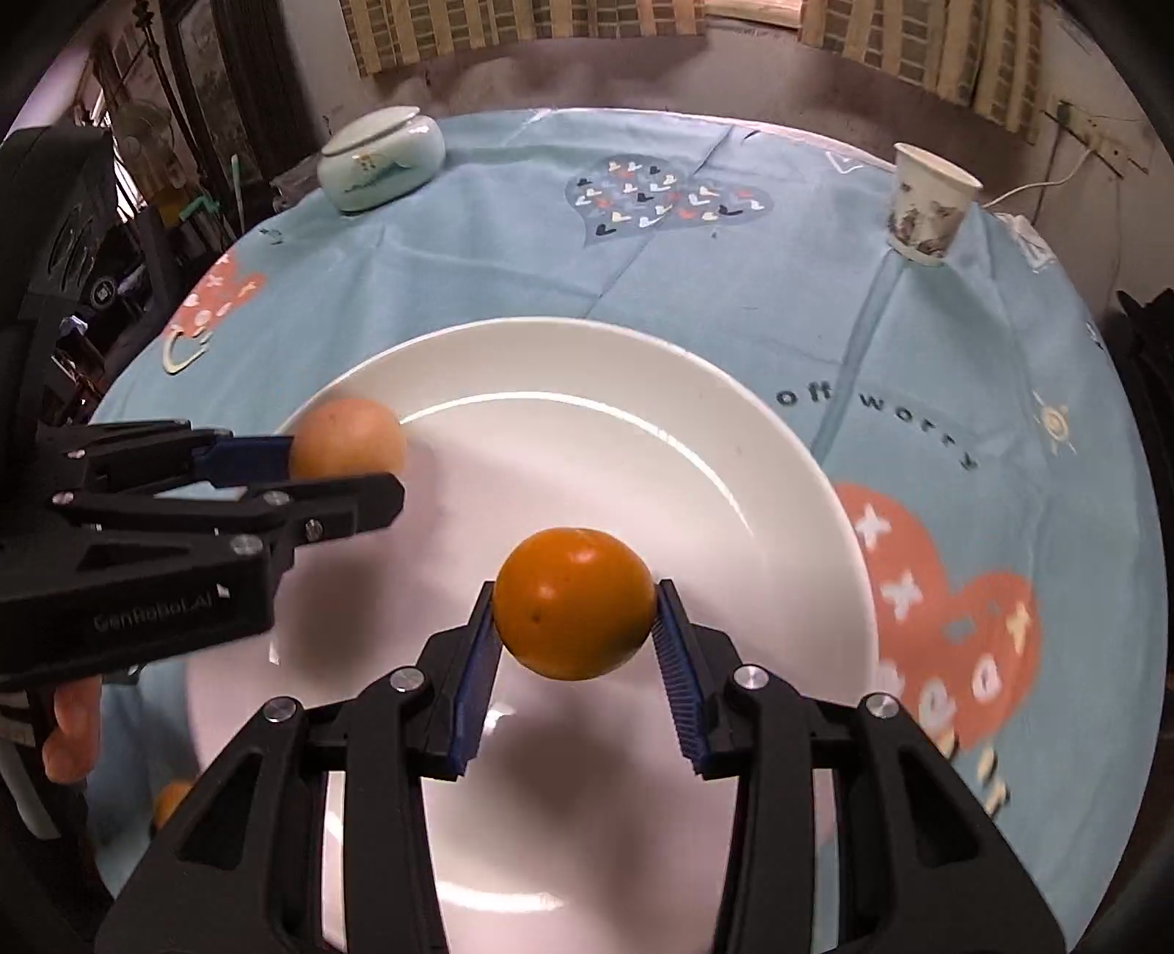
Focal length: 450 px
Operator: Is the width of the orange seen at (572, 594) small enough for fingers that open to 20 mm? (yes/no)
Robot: No.
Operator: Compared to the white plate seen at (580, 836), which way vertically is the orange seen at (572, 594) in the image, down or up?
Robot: Up.
